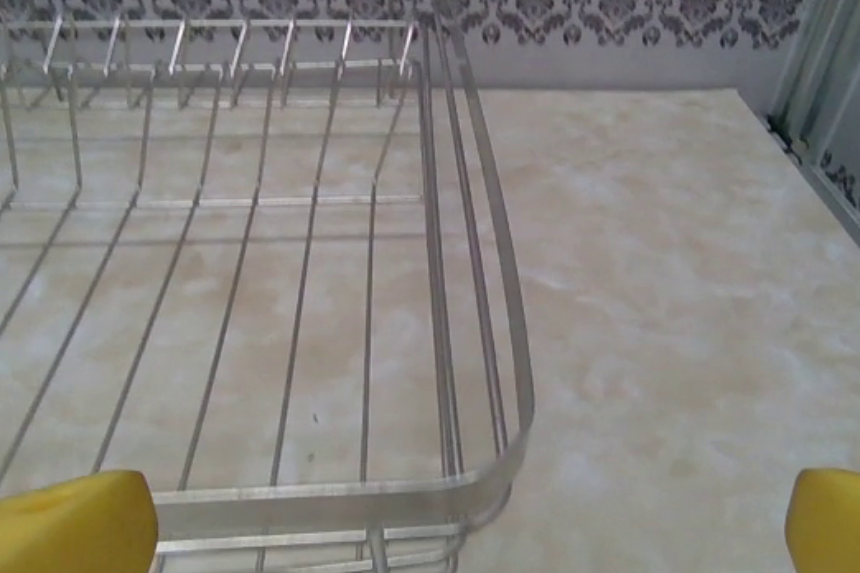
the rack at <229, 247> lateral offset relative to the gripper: Left 13 cm.
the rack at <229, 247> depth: 34 cm.
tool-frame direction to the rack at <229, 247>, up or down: Down.
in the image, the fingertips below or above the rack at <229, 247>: Below.
